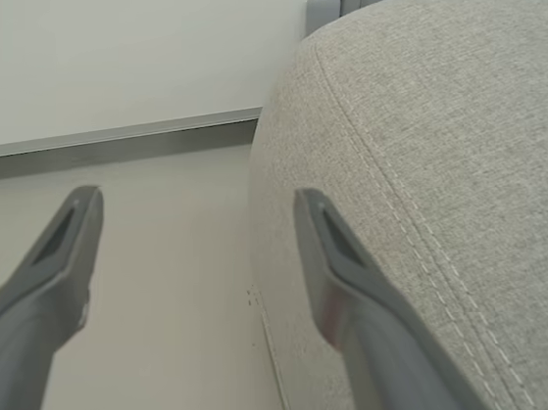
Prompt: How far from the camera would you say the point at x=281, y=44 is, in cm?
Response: 64.0 cm

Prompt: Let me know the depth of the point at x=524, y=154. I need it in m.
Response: 0.210 m

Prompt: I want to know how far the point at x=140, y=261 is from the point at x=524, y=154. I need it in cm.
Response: 50.3 cm

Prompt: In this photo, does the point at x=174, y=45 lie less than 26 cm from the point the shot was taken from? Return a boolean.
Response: false

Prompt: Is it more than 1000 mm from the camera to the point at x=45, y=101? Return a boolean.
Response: false

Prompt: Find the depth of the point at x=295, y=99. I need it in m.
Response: 0.313 m

